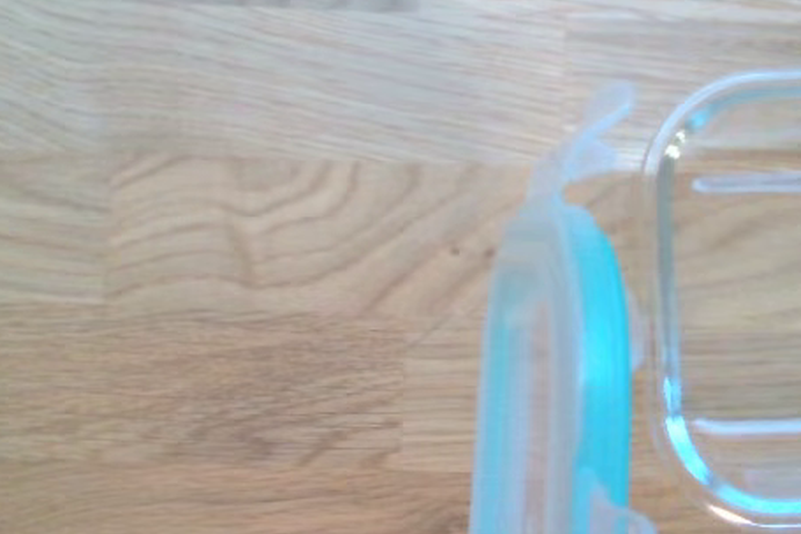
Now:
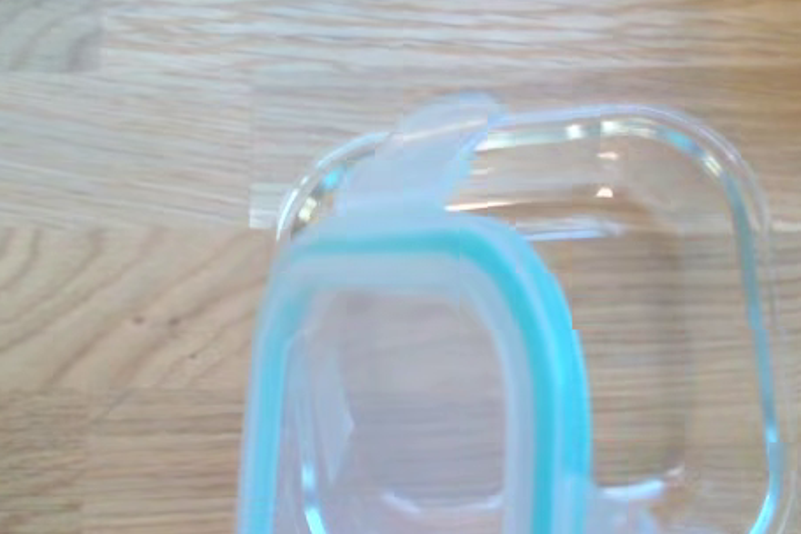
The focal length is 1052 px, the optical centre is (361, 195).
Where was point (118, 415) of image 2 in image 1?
[435, 340]
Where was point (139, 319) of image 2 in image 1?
[455, 250]
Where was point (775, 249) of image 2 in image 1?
out of view
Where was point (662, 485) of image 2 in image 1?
out of view
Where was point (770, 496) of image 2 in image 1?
out of view
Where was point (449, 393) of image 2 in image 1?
[750, 327]
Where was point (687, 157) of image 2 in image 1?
out of view
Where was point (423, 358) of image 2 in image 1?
[724, 294]
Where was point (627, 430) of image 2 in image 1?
out of view
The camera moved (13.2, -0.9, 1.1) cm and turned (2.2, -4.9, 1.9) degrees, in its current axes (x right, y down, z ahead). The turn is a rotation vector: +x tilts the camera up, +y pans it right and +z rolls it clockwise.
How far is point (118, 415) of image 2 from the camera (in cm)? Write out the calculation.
Same point in image 1: (435, 340)
Lens distortion: small
Corrected for the turn = (435, 340) rotated by (-2.2, 4.9, -1.9) degrees = (532, 379)
Shift in x = 532 - 118 = 414 px
Pixels from centre = 532 - 361 = 171 px
Depth = (focal length * move right - pixels from centre * move ahead) / shift = (1052 * 13.2 - 171 * 1.1) / 414 = (13886.4 - 188.1) / 414 = 13698.3 / 414 = 33.1 cm
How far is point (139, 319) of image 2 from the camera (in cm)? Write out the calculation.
Same point in image 1: (455, 250)
Lens distortion: small
Corrected for the turn = (455, 250) rotated by (-2.2, 4.9, -1.9) degrees = (549, 287)
Shift in x = 549 - 139 = 410 px
Pixels from centre = 549 - 361 = 188 px
Depth = (focal length * move right - pixels from centre * move ahead) / shift = (1052 * 13.2 - 188 * 1.1) / 410 = (13886.4 - 206.8) / 410 = 13679.6 / 410 = 33.4 cm
